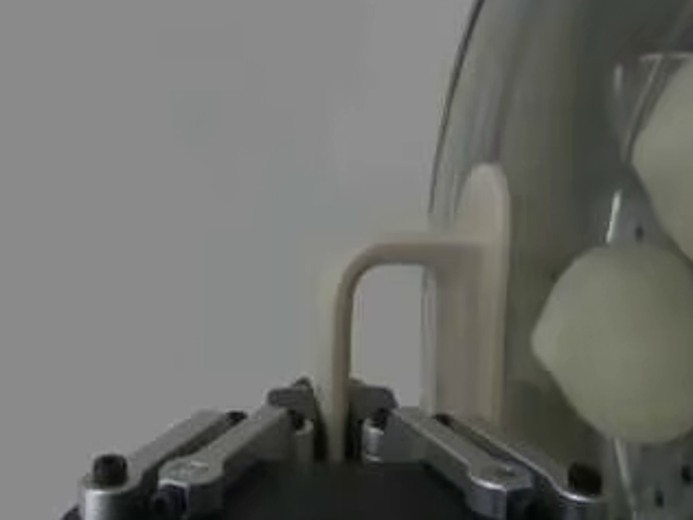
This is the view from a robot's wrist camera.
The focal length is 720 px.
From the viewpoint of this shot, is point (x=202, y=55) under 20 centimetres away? no
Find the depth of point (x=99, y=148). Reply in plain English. The distance between the camera and point (x=99, y=148) comes out to 48.6 centimetres.
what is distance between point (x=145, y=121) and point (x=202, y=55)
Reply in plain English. The vector from point (x=145, y=121) to point (x=202, y=55) has a length of 6.0 centimetres.
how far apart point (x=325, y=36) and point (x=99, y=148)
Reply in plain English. Straight-line distance, point (x=325, y=36) to point (x=99, y=148): 17.4 centimetres.
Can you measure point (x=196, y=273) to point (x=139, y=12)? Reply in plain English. Measured point to point, point (x=196, y=273) and point (x=139, y=12) are 18.3 centimetres apart.
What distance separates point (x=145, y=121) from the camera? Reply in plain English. Point (x=145, y=121) sits 48.4 centimetres from the camera.
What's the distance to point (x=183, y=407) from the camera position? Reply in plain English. Seen from the camera, point (x=183, y=407) lies at a depth of 52.5 centimetres.
